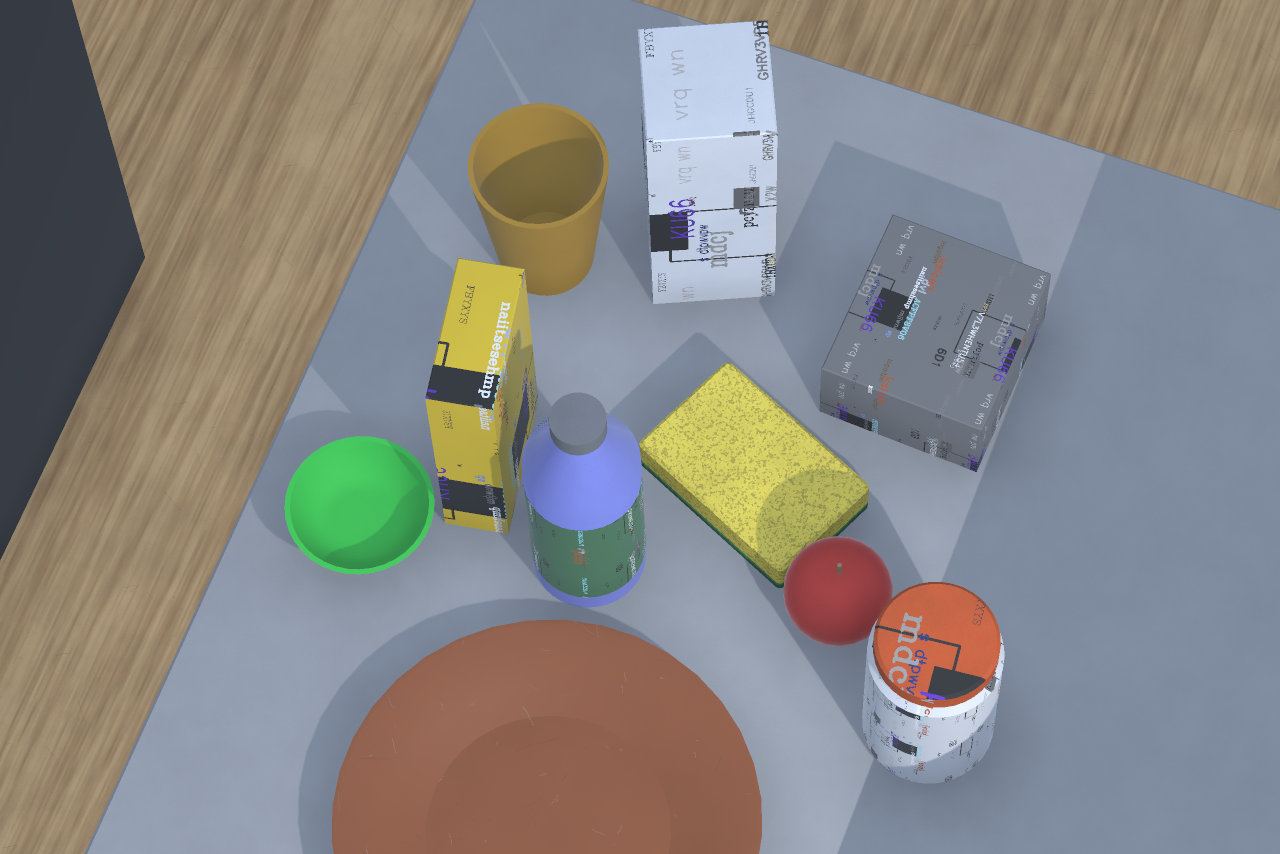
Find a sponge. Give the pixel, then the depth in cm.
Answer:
(752,472), 238.8 cm

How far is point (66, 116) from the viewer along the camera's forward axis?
2.927 meters

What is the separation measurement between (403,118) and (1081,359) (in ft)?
3.071

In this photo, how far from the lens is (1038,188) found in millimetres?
2487

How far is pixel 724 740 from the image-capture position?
233.3 centimetres

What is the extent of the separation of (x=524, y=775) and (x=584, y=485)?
18.4 centimetres

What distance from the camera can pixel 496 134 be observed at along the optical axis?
2399mm

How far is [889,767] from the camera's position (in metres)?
2.333

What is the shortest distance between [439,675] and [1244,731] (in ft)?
1.441

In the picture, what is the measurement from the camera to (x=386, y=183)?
10.596ft

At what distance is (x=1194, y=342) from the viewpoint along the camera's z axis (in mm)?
2445

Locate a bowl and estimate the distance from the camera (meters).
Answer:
(359, 505), 2.411 meters

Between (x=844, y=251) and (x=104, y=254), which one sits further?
(x=104, y=254)

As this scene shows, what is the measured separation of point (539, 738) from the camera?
2.352 m

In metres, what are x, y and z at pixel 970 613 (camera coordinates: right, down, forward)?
(0.172, 0.097, 2.243)

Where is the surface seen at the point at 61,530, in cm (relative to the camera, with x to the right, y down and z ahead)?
(-41.8, 7.5, 312.0)

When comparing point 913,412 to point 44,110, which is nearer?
point 913,412

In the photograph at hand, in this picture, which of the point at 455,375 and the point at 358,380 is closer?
the point at 455,375

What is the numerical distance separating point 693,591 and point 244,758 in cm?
26.3
